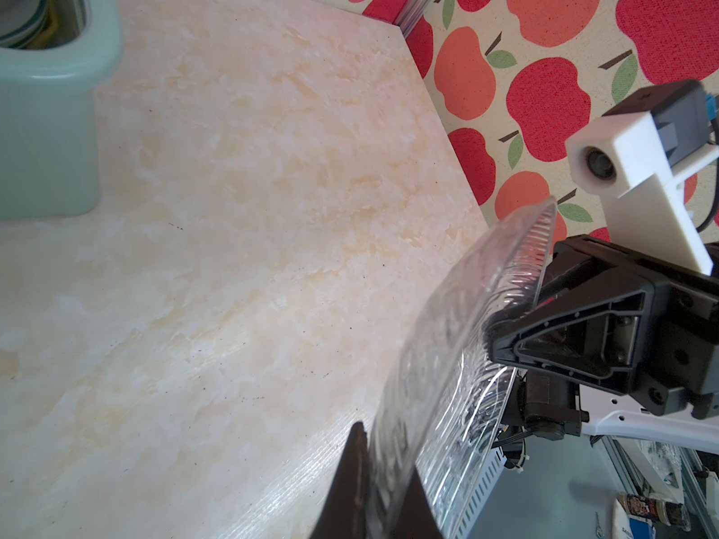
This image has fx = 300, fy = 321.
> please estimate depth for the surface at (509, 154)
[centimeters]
66 centimeters or so.
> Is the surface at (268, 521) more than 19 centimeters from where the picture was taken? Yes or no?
yes
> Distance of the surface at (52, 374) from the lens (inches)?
10 inches.
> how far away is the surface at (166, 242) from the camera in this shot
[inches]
Depth: 13 inches.
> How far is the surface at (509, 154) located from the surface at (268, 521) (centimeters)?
Roughly 73 centimeters in a straight line.
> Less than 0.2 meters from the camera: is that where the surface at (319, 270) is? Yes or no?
no
